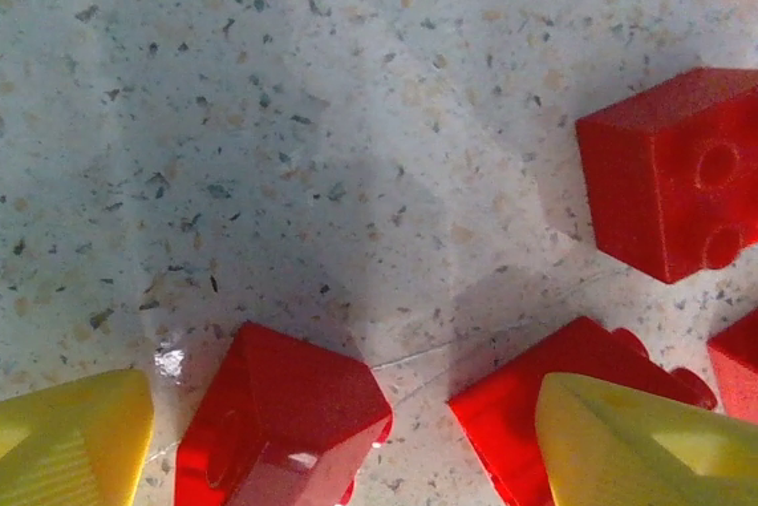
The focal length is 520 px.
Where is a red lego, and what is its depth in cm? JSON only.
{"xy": [278, 441], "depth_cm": 7.6}
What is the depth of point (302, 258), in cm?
9.8
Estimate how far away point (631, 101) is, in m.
0.103
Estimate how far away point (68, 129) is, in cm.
8.1
